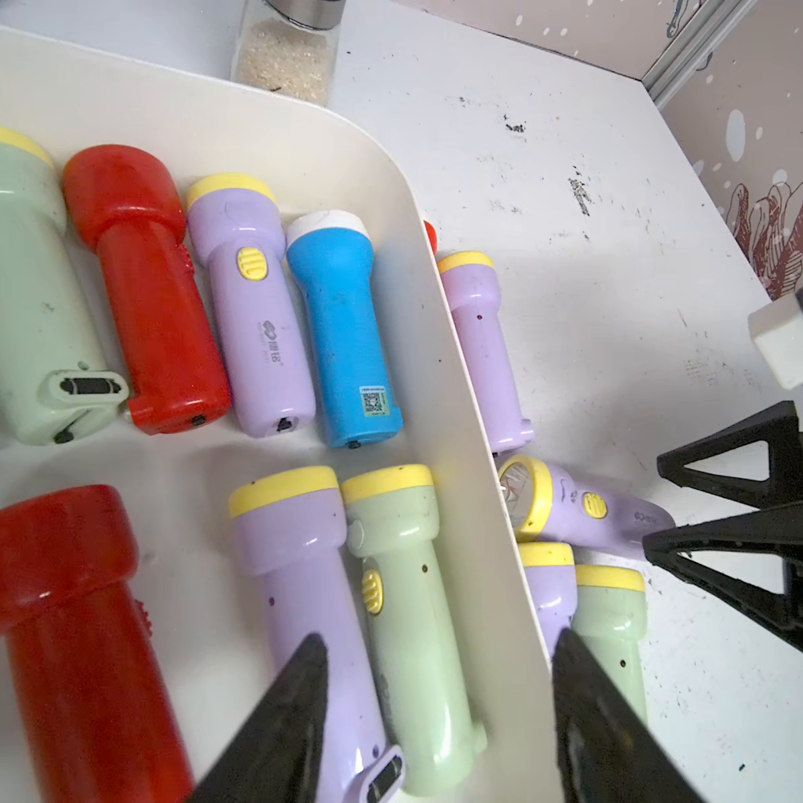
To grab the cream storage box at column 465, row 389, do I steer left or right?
Right

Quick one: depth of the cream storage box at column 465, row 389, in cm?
20.3 cm

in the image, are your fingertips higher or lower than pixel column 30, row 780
Higher

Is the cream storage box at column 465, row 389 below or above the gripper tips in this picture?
Above

